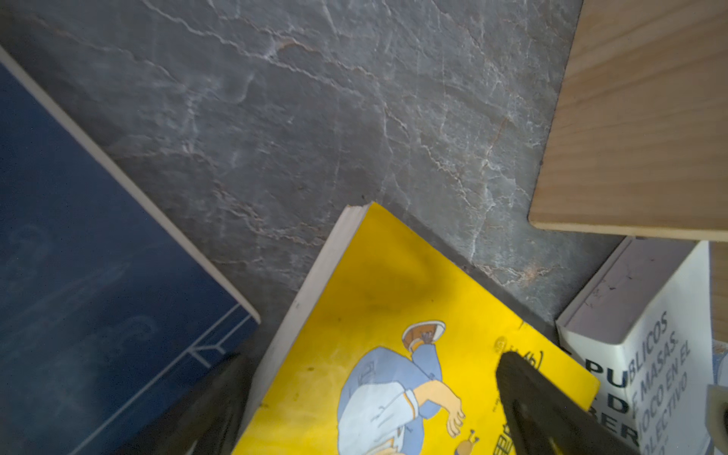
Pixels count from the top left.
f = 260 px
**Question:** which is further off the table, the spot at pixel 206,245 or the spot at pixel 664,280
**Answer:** spot at pixel 664,280

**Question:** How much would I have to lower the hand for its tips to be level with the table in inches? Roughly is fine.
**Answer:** 1

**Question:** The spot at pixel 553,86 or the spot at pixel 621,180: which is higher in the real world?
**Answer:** spot at pixel 621,180

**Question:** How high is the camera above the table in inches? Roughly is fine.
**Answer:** 4

